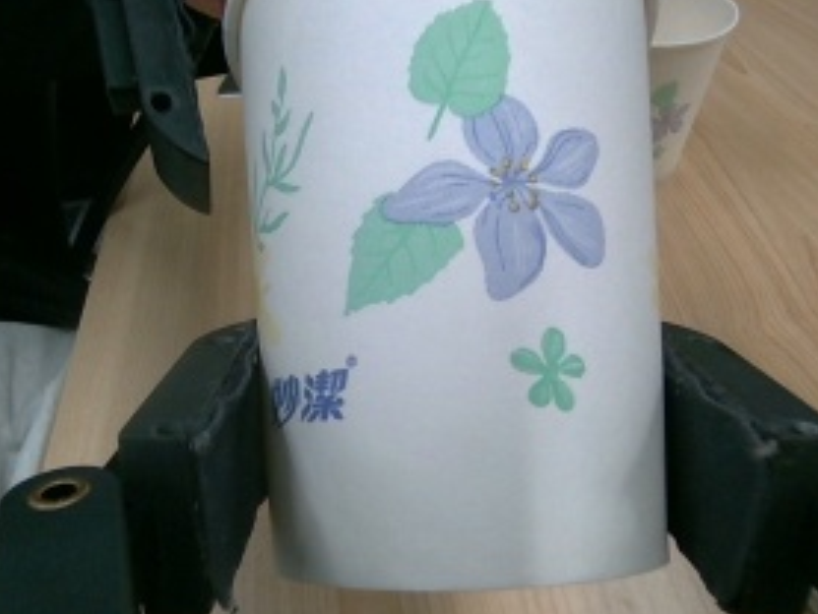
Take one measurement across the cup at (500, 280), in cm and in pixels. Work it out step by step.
True span ≈ 5.0 cm
Edges: (259, 287), (657, 276)
Span in the image = √((657 − 259)² + (287 − 276)²) = 398 px
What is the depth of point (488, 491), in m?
0.069
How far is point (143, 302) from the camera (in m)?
0.316
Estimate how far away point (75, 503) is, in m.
0.062
